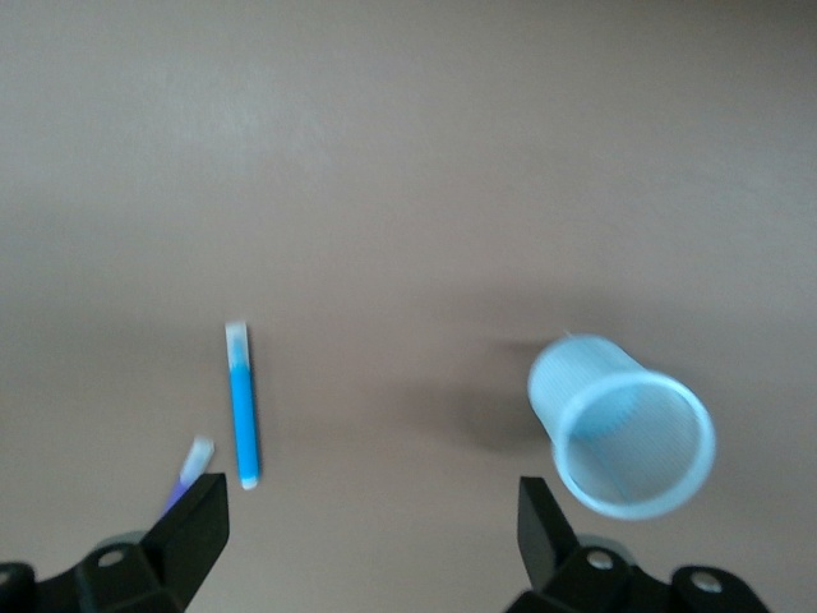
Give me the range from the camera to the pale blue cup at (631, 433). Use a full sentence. In this image, the depth of the pale blue cup at (631, 433) is roughly 35.8 centimetres.
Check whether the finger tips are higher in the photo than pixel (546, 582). Yes.
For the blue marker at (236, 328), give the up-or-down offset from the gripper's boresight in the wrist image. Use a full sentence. Aligning the fingers with the blue marker at (236, 328), as seen in the wrist camera, takes a vertical move of 1.9 centimetres up.
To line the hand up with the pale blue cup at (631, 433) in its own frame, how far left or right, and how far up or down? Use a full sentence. The in-plane displacement from the gripper axis to the pale blue cup at (631, 433) amounts to 17.3 centimetres to the right and 5.4 centimetres down.
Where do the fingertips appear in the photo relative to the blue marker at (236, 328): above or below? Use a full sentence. The fingertips appear below the blue marker at (236, 328) in the photo.
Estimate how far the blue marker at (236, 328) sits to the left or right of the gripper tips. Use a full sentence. Measured left/right from the fingertips, the blue marker at (236, 328) sits 12.1 centimetres to the left.
